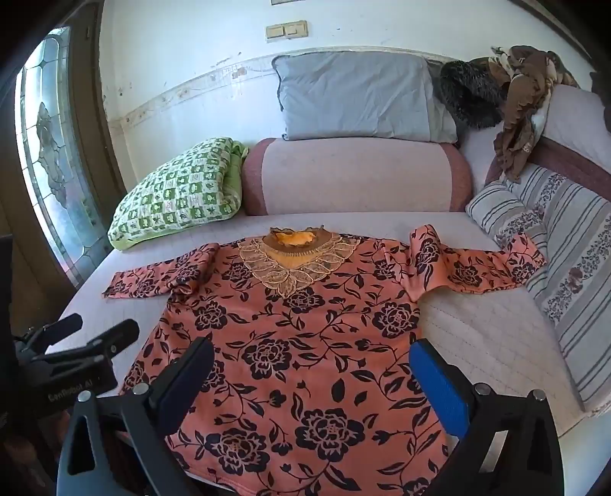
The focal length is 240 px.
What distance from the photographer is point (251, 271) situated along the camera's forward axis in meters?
0.506

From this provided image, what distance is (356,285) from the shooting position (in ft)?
1.458

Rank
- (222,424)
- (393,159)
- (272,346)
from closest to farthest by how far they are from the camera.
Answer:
(222,424) < (272,346) < (393,159)

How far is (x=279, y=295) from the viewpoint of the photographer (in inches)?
17.45

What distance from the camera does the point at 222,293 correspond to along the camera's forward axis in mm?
456

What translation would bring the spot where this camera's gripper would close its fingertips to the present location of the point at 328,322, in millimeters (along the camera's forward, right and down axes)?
(250, 32, 50)

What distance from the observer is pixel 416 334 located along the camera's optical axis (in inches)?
13.00

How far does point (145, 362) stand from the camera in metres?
0.317

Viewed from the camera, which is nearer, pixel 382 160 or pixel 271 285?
pixel 271 285

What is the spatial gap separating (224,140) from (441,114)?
33.43 inches

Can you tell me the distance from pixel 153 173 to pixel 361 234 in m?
0.777

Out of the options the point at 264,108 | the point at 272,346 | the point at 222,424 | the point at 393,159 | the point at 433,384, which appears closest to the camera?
the point at 433,384

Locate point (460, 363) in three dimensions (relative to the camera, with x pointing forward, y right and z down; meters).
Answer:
(0.282, 0.227, 0.142)

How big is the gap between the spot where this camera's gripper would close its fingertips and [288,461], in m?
0.204

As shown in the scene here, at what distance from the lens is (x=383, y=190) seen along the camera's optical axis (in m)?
0.699

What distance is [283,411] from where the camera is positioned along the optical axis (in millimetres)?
262

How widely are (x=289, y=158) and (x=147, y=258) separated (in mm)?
561

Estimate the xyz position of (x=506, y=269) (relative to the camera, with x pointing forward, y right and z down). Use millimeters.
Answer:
(415, 467, 2)

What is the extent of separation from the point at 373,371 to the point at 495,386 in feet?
0.648

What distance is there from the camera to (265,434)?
23.6 centimetres

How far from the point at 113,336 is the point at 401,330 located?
0.367 m

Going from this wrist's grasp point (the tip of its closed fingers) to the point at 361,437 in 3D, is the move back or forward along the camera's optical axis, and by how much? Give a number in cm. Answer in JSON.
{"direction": "forward", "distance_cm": 9.6}

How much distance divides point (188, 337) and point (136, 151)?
1.301 m

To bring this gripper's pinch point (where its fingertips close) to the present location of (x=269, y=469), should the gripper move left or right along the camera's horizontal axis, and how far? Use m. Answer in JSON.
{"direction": "left", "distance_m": 0.046}

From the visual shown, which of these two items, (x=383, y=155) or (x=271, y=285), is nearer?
(x=271, y=285)

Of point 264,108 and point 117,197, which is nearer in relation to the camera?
point 264,108

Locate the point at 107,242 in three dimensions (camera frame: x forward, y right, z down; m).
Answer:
(0.976, -1.134, -0.148)
